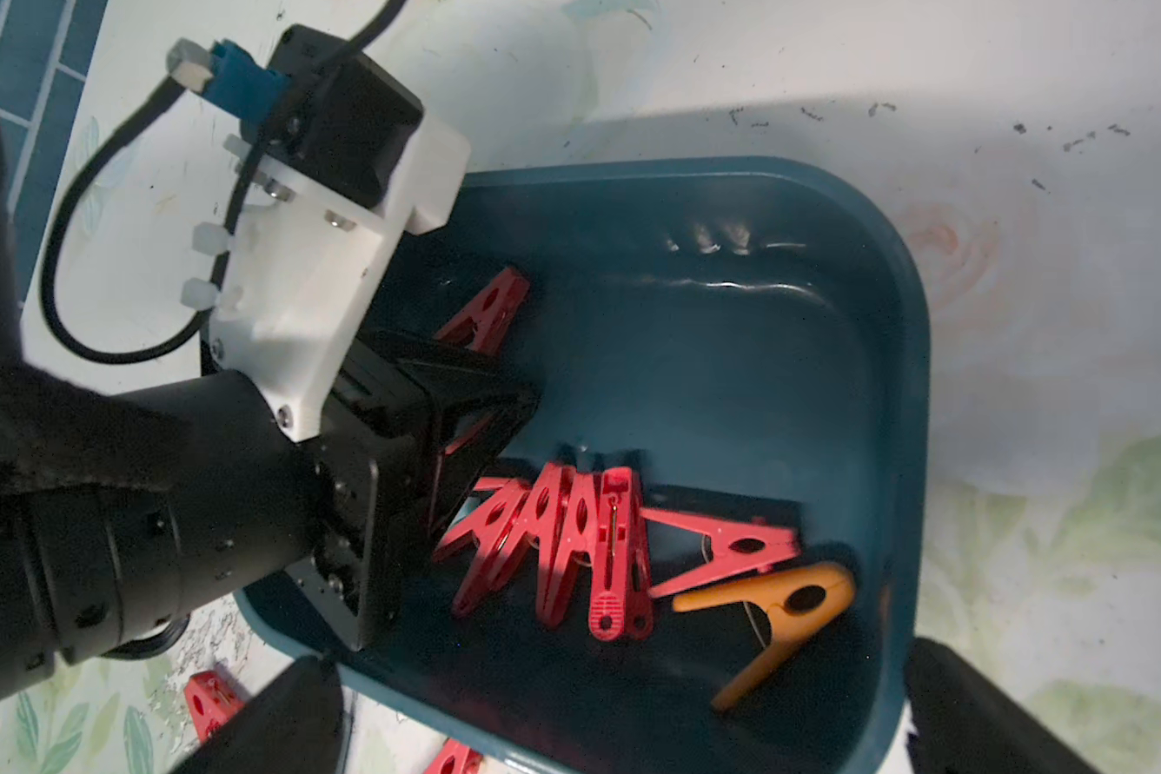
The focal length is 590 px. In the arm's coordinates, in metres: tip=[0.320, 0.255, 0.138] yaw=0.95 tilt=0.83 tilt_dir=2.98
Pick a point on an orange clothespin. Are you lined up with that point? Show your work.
Orange clothespin: pixel (803, 597)
Spot straight below the gripper: (756, 594)
Error right in the image ≈ 0.014 m
Error up in the image ≈ 0.000 m
Image right, in the arm's axes = (cos(yaw), sin(yaw)) = (cos(0.95), sin(0.95)) = (0.582, 0.813)
Image up, in the arm's axes = (-sin(yaw), cos(yaw)) = (-0.813, 0.582)
Move = error right × image right + error up × image up = 0.014 × (0.582, 0.813) + 0.000 × (-0.813, 0.582) = (0.008, 0.011) m
Goal = tip + move = (0.320, 0.255) + (0.008, 0.011) = (0.328, 0.266) m
Length of the move = √(0.008² + 0.011²) = 0.014 m
Lined up (within 0.02 m)? 0.014 < 0.02, so yes
